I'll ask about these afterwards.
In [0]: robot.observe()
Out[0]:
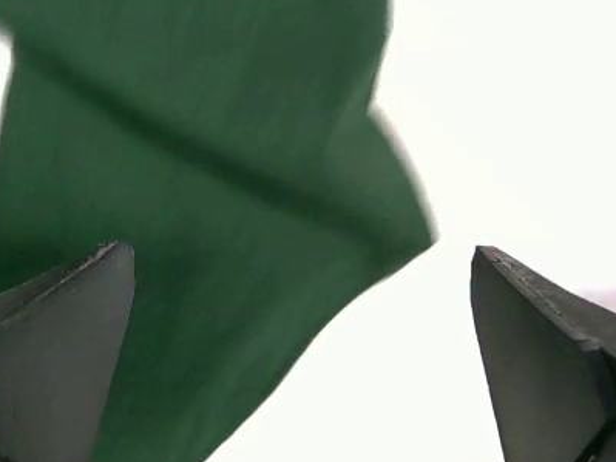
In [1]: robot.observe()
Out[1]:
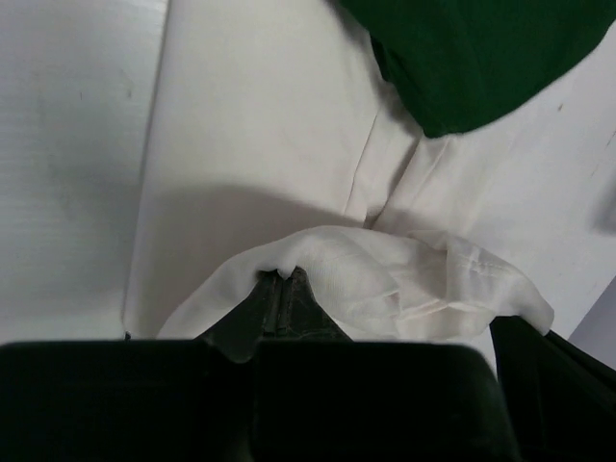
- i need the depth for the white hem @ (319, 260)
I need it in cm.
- Approx. 16.5 cm
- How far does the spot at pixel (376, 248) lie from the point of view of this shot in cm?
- Approx. 21.6 cm
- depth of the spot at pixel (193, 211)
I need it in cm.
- Approx. 19.8 cm
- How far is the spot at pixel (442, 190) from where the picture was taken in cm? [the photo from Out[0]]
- Approx. 34.2 cm
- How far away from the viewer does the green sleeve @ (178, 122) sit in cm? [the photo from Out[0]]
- Approx. 24.8 cm
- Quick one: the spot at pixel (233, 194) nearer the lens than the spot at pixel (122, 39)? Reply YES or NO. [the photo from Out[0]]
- NO
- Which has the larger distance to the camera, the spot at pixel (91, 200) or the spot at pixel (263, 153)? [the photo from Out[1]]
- The spot at pixel (263, 153)
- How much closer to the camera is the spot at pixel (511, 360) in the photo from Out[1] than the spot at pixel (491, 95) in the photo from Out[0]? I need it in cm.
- 11.3 cm
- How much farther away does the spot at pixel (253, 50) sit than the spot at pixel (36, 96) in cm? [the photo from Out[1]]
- Approx. 2.7 cm
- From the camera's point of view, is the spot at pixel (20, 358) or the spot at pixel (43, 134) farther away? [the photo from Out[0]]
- The spot at pixel (43, 134)
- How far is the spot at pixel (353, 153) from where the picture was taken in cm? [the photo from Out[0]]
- Approx. 29.9 cm
